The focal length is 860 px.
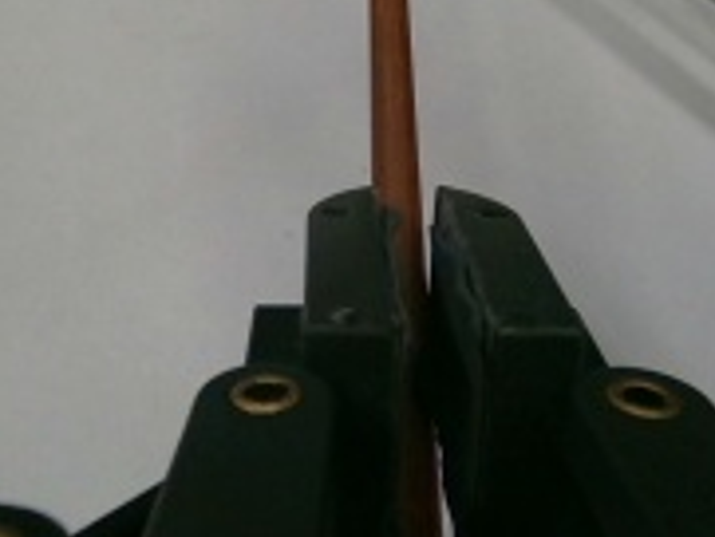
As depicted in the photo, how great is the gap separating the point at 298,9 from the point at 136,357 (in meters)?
0.098

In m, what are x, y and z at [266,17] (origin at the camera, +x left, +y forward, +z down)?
(0.023, 0.213, -0.064)

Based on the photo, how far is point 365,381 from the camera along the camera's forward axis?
0.239 feet

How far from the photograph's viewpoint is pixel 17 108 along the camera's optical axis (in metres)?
0.204

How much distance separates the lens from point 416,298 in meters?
0.092

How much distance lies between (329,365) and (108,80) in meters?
0.156

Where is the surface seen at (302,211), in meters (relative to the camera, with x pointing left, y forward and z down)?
(0.012, 0.187, -0.013)

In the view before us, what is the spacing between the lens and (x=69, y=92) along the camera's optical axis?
0.674ft

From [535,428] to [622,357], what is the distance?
0.335 feet

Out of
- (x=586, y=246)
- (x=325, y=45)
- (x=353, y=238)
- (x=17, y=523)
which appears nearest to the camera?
(x=17, y=523)

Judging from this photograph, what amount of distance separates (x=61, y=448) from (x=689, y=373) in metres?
0.120

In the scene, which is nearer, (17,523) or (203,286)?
(17,523)

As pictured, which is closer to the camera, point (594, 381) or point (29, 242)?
point (594, 381)

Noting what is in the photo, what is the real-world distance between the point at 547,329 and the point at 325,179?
0.404 feet

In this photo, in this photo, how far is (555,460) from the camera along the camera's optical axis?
74 mm

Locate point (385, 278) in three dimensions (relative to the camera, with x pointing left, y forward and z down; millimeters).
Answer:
(-2, 80, 1)

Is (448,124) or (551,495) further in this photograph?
(448,124)

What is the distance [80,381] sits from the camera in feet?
0.564

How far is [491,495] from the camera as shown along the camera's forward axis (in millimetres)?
75

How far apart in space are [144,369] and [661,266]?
0.348 ft

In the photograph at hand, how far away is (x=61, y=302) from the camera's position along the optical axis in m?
0.180

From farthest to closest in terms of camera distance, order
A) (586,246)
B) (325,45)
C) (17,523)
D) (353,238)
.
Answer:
(325,45)
(586,246)
(353,238)
(17,523)

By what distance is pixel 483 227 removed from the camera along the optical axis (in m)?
0.089
